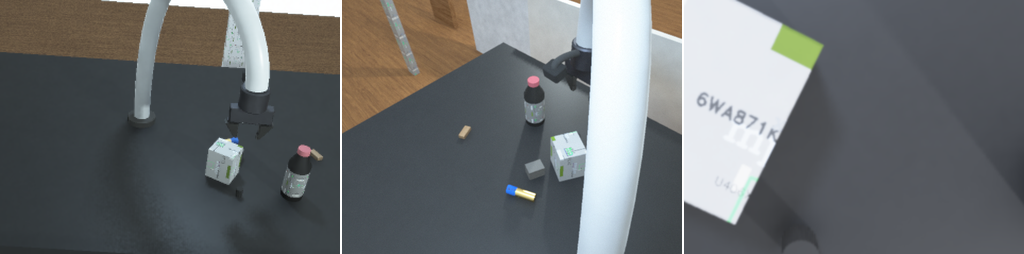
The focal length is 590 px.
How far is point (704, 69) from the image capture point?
0.182 meters

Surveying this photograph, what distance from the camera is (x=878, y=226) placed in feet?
0.951

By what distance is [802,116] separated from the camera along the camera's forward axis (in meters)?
0.278

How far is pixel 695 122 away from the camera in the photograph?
0.184 meters

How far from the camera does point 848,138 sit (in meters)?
0.282

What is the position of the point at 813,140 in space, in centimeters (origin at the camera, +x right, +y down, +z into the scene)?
(-1.9, 0.7, 28.0)

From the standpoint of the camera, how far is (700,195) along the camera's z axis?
188 millimetres

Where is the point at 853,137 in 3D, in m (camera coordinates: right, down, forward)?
(-0.001, 0.005, 0.282)

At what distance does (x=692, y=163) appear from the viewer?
18.6 centimetres

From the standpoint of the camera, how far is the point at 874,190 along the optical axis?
287 mm

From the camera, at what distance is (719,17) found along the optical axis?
0.181m
